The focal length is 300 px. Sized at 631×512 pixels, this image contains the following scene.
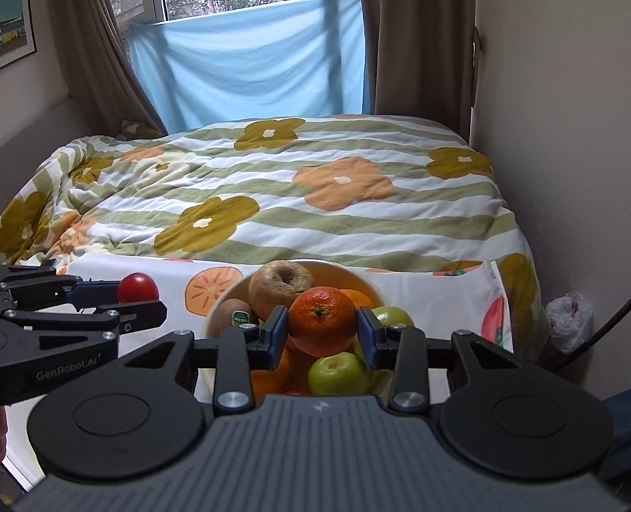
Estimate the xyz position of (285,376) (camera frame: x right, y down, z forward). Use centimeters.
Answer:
(-2.6, 10.8, 25.2)

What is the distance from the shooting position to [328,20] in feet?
3.625

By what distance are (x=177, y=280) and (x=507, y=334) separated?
0.416 meters

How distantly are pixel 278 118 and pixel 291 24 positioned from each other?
1.720ft

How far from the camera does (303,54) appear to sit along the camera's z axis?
48.87 inches

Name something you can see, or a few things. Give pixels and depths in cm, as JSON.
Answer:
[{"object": "tangerine", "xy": [322, 321], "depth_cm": 13.2}]

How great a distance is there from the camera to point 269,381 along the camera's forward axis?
24.6 cm

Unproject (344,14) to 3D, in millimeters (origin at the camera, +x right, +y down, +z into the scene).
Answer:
(133, -1146, 1076)

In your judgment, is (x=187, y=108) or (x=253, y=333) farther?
(x=187, y=108)

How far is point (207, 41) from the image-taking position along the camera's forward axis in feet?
3.855

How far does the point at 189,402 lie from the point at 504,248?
0.679 m

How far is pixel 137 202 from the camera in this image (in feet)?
2.979

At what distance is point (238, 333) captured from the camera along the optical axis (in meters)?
0.097

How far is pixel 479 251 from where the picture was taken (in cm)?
60.4

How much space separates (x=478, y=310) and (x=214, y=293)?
1.066ft

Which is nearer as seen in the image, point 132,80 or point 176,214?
point 176,214

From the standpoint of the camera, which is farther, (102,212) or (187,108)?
(187,108)

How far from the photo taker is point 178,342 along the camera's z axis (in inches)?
3.37
